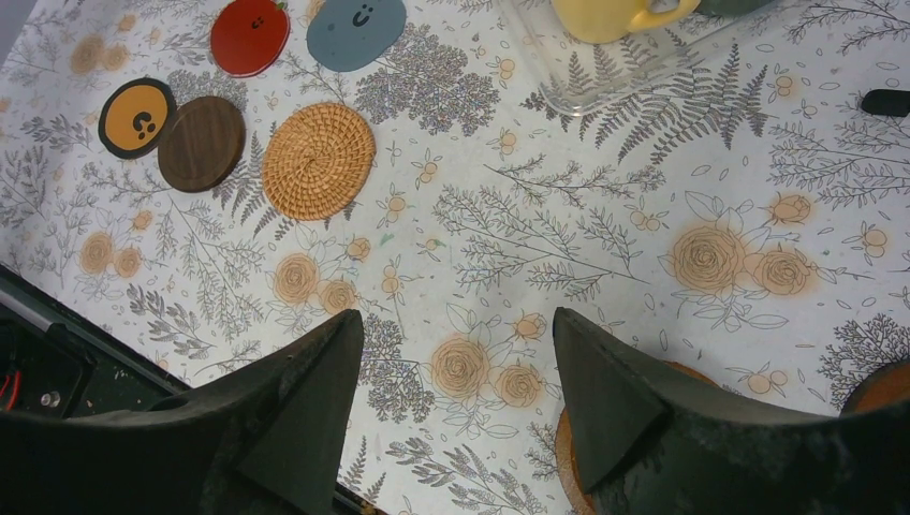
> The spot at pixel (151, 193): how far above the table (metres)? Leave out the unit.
0.000
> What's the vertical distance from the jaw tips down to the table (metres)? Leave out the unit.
0.165
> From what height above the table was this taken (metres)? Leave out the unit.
0.309
